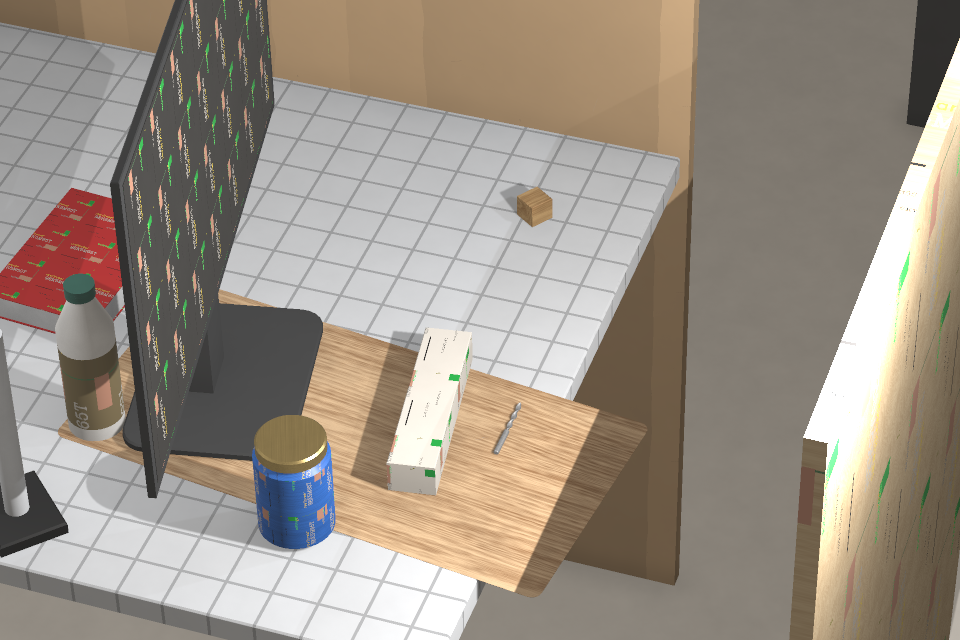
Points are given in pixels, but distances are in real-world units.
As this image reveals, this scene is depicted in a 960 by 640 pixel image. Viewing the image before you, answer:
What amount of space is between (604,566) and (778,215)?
2.395 feet

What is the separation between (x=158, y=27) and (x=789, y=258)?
3.684 ft

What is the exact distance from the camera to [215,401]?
310.7 centimetres

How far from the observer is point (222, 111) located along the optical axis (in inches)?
118.26

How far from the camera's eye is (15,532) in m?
2.967

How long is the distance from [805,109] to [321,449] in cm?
181.2

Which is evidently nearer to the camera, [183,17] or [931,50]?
[183,17]

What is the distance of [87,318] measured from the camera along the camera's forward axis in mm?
2992

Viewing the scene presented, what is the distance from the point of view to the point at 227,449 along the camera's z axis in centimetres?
305.5

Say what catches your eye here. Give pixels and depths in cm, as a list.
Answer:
- bottle (89, 363): 301.4 cm
- box (430, 411): 305.0 cm

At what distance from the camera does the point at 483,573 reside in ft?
9.634

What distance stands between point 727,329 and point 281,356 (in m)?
1.164

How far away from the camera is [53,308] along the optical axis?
10.459ft

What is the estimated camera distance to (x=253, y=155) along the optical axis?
3.178 m

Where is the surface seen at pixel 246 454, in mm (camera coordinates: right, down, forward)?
(-227, 131, 3050)

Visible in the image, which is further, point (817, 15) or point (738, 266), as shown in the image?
point (817, 15)

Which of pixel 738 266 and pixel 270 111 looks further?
pixel 738 266

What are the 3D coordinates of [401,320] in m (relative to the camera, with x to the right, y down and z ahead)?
(-0.080, 0.001, 3.209)
